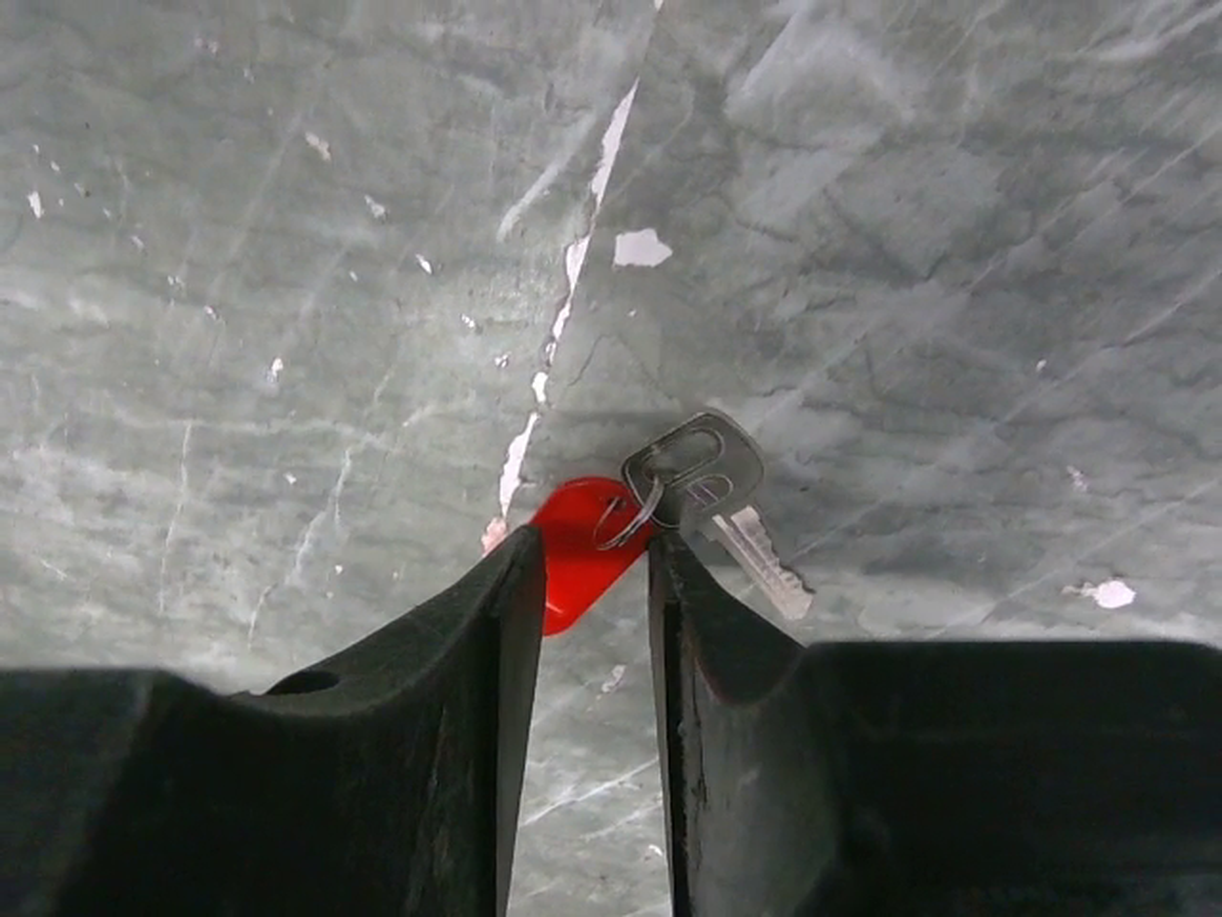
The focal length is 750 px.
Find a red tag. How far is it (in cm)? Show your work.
Position in the image: (587, 511)
Edge pixels: (536, 512), (610, 584)
Size in pixels = √((610 − 536)² + (584 − 512)²) = 103 px
Physical size ≈ 2.1 cm
Distance from the camera = focal length × physical size / size in pixels = 750 × 2.1 / 103 = 15.3 cm
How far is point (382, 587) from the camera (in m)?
0.170
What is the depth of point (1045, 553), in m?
0.141
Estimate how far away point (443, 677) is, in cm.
7.4
